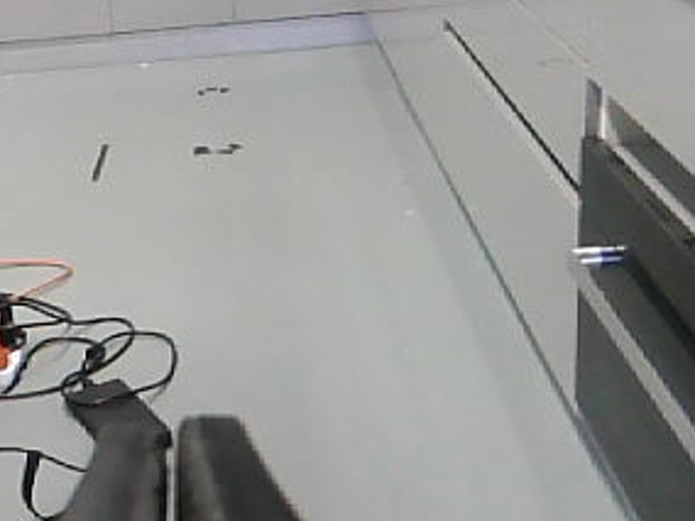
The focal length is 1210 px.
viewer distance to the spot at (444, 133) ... 2.64 m
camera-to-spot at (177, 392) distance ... 1.97 m
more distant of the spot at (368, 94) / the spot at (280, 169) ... the spot at (368, 94)
